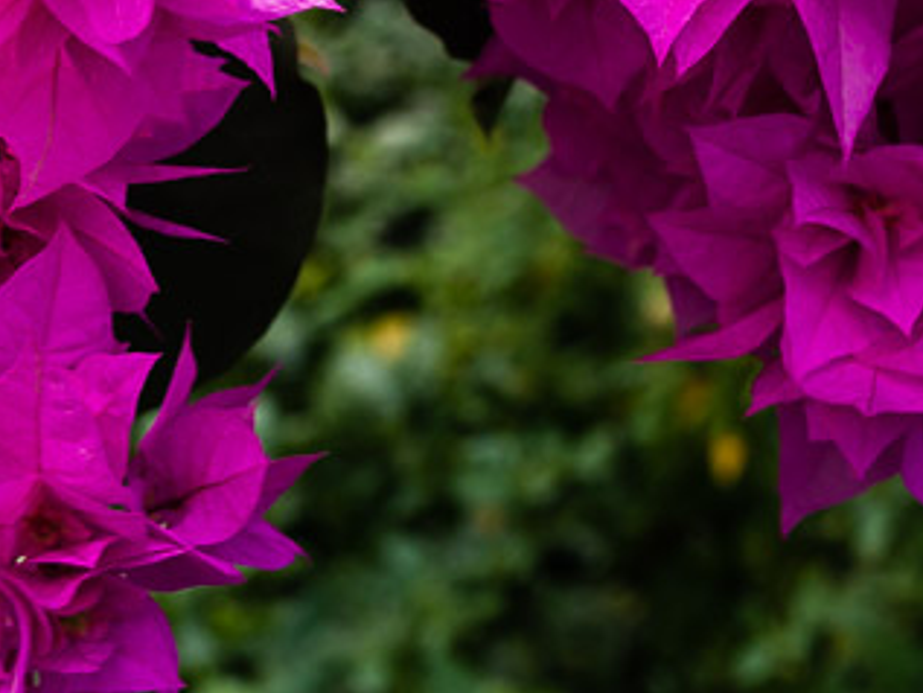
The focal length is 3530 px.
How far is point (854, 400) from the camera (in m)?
0.554
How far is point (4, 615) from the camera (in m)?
0.529
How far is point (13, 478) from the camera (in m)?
0.531
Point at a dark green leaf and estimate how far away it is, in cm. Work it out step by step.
Pixel: (234, 219)
Endpoints: (173, 350), (295, 39)
Size in pixels = √((295 − 173)² + (350 − 39)²) = 334 px
Real size ≈ 5.6 cm
Distance = focal length × real size / size in pixels = 3530 × 5.6 / 334 = 59.2 cm
